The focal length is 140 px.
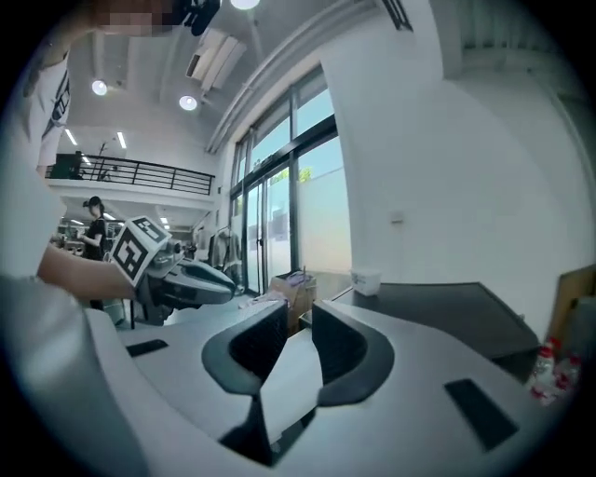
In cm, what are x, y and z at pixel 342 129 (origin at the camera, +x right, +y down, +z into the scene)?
(43.8, -110.5, 124.7)

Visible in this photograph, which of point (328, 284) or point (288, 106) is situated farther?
point (288, 106)

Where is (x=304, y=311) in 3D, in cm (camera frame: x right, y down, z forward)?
(3.4, 77.0, 128.9)

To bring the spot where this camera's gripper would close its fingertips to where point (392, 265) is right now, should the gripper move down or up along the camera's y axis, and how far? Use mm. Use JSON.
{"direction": "down", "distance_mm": 190}

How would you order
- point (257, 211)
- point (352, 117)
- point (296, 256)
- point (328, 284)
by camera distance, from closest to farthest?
point (352, 117) → point (328, 284) → point (296, 256) → point (257, 211)

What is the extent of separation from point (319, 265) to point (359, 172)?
1235 mm

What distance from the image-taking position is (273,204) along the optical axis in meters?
2.601

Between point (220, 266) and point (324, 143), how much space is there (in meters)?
3.191

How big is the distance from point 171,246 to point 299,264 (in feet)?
6.340

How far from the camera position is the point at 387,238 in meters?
0.981

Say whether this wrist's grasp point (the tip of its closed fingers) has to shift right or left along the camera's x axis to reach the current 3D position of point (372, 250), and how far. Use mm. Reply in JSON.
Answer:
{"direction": "right", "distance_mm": 585}

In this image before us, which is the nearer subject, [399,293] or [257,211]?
[399,293]

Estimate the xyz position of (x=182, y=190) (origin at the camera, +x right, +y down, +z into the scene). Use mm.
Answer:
(-4022, -1488, 3874)

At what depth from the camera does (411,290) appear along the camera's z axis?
0.496 meters

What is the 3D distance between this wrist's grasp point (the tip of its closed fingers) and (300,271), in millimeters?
1558

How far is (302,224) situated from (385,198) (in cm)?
127.4

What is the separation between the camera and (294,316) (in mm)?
1266

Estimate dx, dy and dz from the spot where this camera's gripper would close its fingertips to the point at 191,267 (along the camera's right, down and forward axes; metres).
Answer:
(-0.189, 0.008, 0.105)

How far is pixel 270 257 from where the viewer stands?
102.59 inches

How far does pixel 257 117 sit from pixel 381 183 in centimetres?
451.1

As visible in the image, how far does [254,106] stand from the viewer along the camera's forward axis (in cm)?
308.9

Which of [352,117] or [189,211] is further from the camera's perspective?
[189,211]

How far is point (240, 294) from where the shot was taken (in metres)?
2.967

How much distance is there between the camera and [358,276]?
1.857 feet

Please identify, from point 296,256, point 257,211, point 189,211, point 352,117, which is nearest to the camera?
point 352,117

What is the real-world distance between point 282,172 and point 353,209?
5.775ft

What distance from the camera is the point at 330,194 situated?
5.826ft
